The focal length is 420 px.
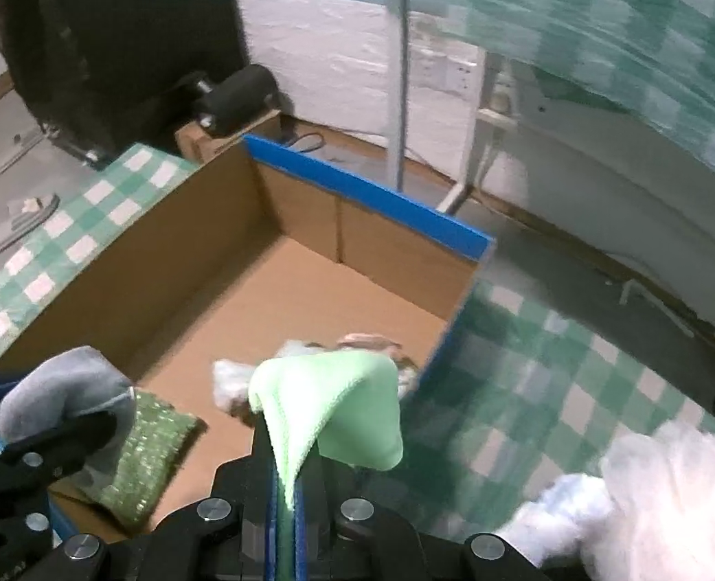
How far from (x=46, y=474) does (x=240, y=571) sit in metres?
0.09

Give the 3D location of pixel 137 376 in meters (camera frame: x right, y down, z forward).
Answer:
(-0.183, 0.072, 0.317)

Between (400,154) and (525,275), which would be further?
(525,275)

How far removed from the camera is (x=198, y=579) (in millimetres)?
58

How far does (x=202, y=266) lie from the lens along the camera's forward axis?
0.36 metres

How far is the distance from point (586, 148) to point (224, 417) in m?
0.78

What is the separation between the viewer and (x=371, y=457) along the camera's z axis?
0.14m

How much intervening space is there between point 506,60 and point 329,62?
0.44 meters

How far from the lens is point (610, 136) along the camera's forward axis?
0.66 m

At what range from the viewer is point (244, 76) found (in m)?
0.95

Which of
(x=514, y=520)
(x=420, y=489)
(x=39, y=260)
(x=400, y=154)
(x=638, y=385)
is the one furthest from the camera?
(x=400, y=154)

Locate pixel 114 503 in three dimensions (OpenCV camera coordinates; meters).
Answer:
(-0.164, 0.148, 0.231)

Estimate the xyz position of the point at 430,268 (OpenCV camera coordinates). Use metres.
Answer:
(0.056, -0.017, 0.320)

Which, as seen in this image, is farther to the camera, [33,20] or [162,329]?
[33,20]

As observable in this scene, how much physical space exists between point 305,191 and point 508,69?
59.9 cm

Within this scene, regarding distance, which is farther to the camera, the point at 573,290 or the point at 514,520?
the point at 573,290

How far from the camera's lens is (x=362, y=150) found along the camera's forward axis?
106.7cm

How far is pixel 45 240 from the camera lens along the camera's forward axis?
0.41 m

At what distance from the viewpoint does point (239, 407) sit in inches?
10.78

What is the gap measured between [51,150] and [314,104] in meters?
1.00

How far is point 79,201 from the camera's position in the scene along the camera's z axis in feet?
1.46

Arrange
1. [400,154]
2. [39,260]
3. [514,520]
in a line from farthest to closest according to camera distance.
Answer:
1. [400,154]
2. [39,260]
3. [514,520]

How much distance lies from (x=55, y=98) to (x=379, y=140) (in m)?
0.85
